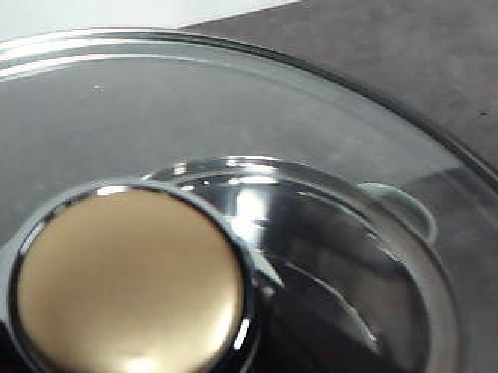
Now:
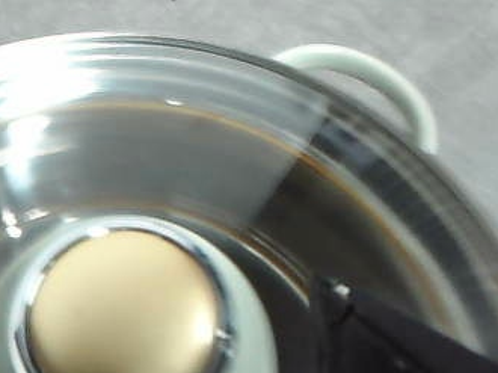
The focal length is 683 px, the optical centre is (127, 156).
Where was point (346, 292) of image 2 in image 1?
on the gripper
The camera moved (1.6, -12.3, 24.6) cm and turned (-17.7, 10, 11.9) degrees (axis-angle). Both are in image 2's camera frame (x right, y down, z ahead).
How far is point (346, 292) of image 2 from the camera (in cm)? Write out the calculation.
Same point in image 1: it moves with the camera, so can't triangulate
Depth ~ 11.8 cm
